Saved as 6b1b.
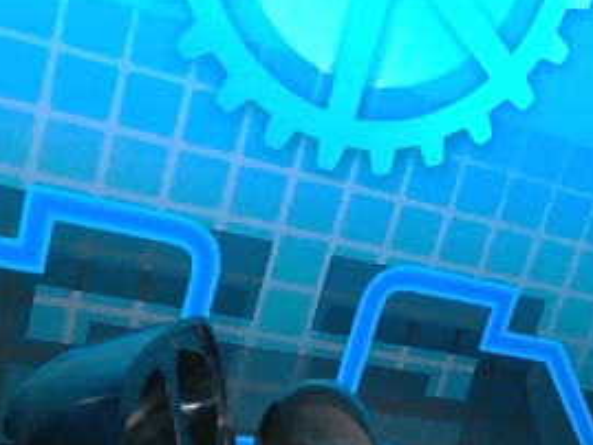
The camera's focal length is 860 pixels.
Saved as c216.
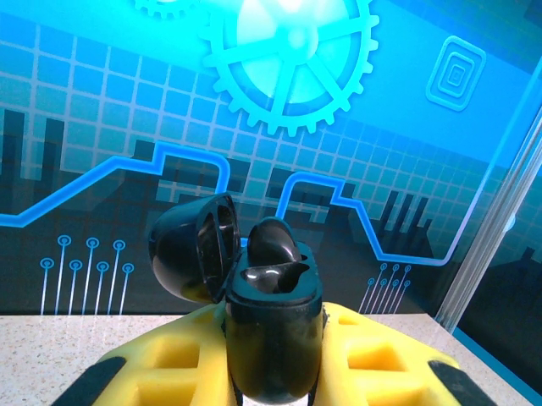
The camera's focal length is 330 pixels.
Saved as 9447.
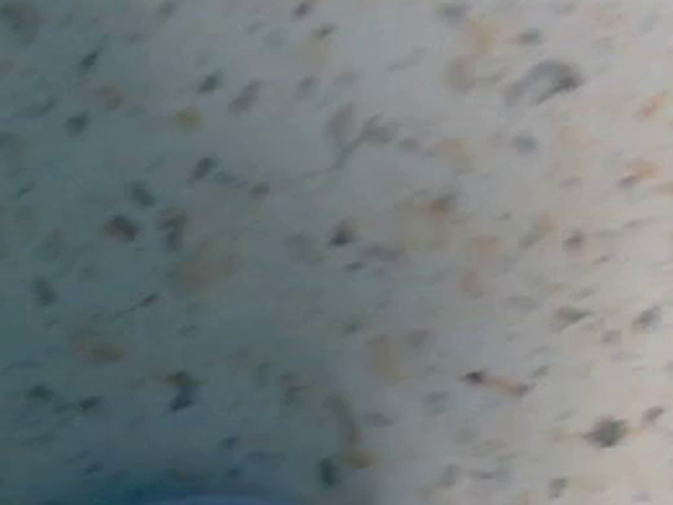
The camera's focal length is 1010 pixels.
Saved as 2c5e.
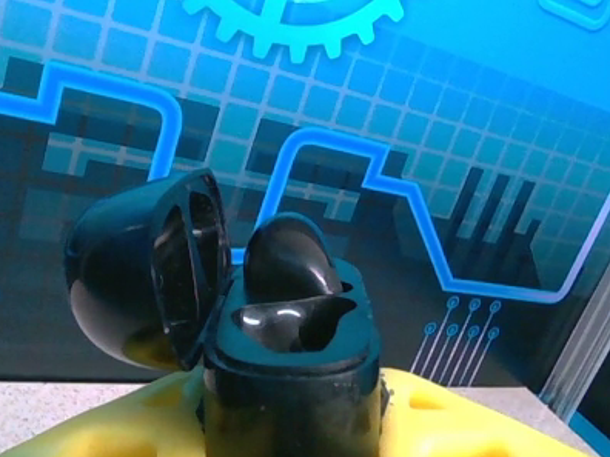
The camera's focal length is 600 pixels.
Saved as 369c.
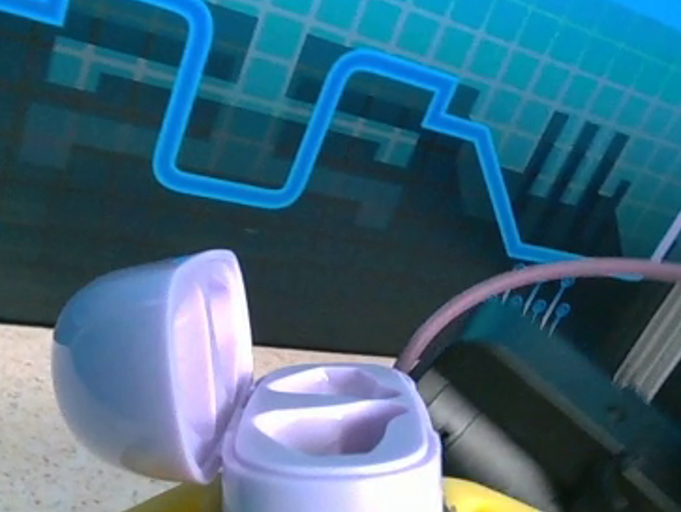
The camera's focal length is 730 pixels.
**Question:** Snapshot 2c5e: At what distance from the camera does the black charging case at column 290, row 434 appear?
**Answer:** Maybe 6.5 centimetres.

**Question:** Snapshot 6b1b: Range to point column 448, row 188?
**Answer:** The depth is 57.3 centimetres.

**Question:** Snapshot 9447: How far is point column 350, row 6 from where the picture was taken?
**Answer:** About 9.1 centimetres.

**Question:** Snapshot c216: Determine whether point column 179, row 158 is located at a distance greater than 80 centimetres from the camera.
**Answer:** No

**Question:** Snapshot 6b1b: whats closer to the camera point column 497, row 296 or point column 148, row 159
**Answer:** Point column 148, row 159 is the nearer one.

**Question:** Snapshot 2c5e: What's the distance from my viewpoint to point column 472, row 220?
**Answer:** Looks like 71.3 centimetres.

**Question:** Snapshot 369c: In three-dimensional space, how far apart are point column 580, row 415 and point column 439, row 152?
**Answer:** Just about 50.1 centimetres.

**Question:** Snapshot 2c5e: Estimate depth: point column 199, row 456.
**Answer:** Close to 7.1 centimetres.

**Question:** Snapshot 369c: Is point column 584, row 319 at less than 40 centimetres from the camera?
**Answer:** No

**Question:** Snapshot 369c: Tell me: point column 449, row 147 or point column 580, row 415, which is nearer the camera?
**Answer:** Point column 580, row 415 is nearer.

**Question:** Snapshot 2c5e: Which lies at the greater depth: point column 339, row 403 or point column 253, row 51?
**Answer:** Point column 253, row 51, by depth.

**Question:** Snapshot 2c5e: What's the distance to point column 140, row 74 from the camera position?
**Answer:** That's 48.6 centimetres.

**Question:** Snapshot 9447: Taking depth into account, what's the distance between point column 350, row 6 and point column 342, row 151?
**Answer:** I get 1.2 centimetres.

